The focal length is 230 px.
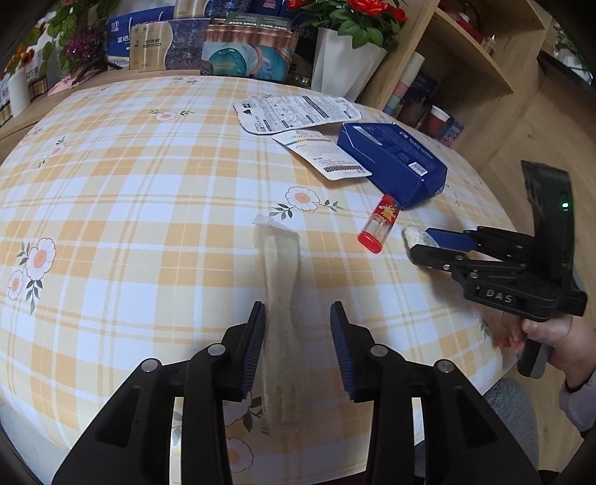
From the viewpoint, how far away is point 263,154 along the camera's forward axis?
0.22m

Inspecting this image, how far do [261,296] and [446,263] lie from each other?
0.486 feet

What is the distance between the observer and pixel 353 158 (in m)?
0.24

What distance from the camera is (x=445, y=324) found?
6.65 inches

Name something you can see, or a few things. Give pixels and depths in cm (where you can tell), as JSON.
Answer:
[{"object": "wooden shelf", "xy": [469, 71]}, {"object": "clear plastic wrapper", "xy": [281, 284]}, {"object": "wad", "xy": [412, 233], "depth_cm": 20.2}]

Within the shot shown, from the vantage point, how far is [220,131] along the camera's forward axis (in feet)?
0.76

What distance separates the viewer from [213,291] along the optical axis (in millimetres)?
133

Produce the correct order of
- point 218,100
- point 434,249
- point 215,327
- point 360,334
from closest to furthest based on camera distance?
point 360,334
point 215,327
point 434,249
point 218,100

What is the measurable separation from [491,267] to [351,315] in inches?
4.47

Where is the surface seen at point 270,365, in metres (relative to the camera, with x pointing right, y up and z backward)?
(-0.014, -0.066, -0.118)

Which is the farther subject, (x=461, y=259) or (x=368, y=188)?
(x=368, y=188)

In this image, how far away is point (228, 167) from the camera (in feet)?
0.65

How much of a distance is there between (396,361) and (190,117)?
12.47 inches

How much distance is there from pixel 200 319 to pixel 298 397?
7.2 centimetres

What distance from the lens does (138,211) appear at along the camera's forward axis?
0.14 m

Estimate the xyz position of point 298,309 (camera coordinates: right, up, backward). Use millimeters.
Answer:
(1, -39, -142)

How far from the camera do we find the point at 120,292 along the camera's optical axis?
0.11 meters

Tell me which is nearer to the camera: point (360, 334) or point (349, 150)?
point (360, 334)
